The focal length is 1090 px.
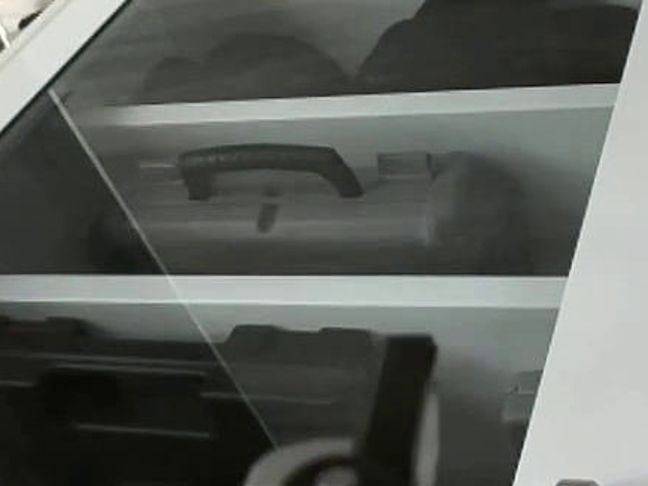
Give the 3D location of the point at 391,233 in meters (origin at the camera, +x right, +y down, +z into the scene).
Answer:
(0.048, -0.007, 0.772)

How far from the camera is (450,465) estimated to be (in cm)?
73.1

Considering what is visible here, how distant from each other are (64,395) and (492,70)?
39.8 centimetres

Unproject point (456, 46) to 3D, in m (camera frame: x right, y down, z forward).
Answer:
(0.112, -0.165, 0.918)

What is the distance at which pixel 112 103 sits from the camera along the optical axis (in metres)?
0.957

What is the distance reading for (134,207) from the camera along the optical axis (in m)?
0.896

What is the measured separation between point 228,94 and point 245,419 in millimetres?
350

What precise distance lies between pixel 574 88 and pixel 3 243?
43.5cm

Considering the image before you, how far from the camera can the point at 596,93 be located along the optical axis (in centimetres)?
76.0

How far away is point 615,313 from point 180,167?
0.469 metres

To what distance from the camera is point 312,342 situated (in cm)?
68.1

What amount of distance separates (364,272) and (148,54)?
0.353 m

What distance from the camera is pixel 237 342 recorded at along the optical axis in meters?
0.698

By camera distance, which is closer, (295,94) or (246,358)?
(246,358)

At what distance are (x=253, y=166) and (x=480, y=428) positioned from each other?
0.277 metres

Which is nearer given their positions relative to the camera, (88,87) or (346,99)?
(346,99)

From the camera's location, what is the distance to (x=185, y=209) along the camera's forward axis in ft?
2.863

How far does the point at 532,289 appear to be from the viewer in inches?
24.37

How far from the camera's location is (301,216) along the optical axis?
0.818 m

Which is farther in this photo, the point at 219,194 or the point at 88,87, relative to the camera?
the point at 88,87

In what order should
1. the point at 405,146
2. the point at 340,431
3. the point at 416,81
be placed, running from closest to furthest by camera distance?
1. the point at 340,431
2. the point at 405,146
3. the point at 416,81

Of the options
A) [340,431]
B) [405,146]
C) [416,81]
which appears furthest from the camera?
[416,81]

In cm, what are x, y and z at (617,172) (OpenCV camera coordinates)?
(15.6, -3.8, 56.9)
